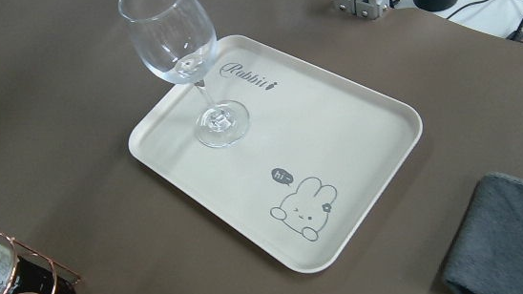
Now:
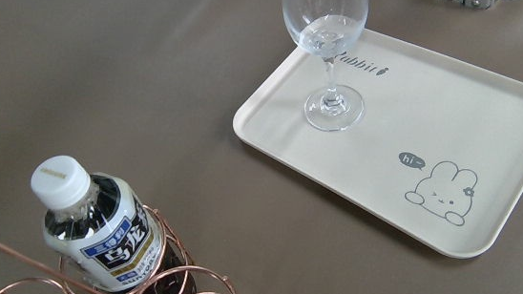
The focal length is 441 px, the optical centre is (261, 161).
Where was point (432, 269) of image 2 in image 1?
[283, 283]
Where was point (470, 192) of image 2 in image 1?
[327, 208]
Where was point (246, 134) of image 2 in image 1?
[141, 151]
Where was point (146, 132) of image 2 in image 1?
[56, 150]
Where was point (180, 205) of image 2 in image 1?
[76, 222]
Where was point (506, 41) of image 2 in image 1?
[388, 53]
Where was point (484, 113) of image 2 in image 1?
[355, 128]
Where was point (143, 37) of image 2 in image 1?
[65, 54]
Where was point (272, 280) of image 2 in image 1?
[145, 293]
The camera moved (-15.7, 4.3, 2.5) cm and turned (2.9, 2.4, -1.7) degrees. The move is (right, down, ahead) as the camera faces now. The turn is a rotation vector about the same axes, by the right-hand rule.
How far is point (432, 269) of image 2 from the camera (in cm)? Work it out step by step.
In image 1: (283, 283)
Lens distortion: small
Without the rotation = (283, 283) rotated by (-2.9, -2.4, 1.7) degrees = (261, 308)
Disparity in x = 261 - 432 = -171 px
Pixels from centre = 261 - 261 = 0 px
Depth = (focal length · move right - pixels from centre · move ahead) / disparity = (441 · (-15.7) - 0 · 2.5) / (-171) = (-6923.7 - 0) / (-171) = -6923.7 / (-171) = 40.5 cm
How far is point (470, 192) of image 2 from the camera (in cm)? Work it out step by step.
In image 1: (327, 208)
Lens distortion: small
Without the rotation = (327, 208) rotated by (-2.9, -2.4, 1.7) degrees = (307, 232)
Disparity in x = 307 - 470 = -163 px
Pixels from centre = 307 - 261 = 46 px
Depth = (focal length · move right - pixels from centre · move ahead) / disparity = (441 · (-15.7) - 46 · 2.5) / (-163) = (-6923.7 - 115) / (-163) = -7038.7 / (-163) = 43.2 cm
